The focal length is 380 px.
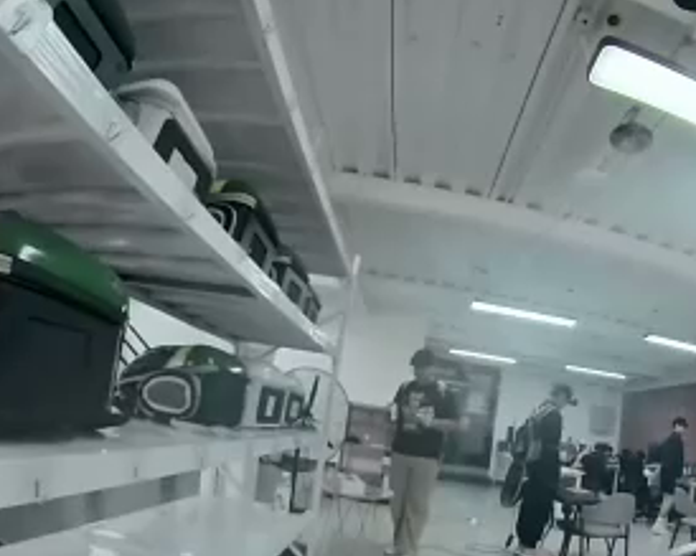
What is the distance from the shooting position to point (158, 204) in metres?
0.644

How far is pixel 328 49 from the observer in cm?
209.2

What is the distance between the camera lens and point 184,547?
110.0 centimetres

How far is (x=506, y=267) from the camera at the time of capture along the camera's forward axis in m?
3.713

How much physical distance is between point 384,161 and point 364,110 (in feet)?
1.639

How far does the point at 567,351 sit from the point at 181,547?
14.070ft

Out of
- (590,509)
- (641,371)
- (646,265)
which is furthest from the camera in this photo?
(641,371)

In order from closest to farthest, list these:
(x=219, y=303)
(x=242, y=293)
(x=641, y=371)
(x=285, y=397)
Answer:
(x=242, y=293) < (x=219, y=303) < (x=285, y=397) < (x=641, y=371)

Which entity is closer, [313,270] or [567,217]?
[313,270]

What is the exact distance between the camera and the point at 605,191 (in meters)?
2.308

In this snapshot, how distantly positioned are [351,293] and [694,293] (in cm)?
339.0

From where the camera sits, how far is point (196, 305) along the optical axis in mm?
1474

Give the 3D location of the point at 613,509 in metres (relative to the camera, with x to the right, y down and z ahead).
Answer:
(1.933, 1.729, 2.064)

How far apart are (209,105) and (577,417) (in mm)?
4551

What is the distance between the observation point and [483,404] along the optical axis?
4103mm

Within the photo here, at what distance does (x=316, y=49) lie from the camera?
6.944 feet

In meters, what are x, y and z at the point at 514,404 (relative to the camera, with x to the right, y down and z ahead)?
(1.886, 1.454, 4.001)

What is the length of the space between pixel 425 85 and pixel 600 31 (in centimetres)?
95.6

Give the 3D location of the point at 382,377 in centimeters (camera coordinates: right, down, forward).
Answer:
(38.8, 121.0, 469.7)

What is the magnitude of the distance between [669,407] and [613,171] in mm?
3470

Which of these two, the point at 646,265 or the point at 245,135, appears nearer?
the point at 245,135

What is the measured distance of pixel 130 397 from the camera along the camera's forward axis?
1145 mm

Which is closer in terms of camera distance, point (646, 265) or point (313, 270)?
point (313, 270)
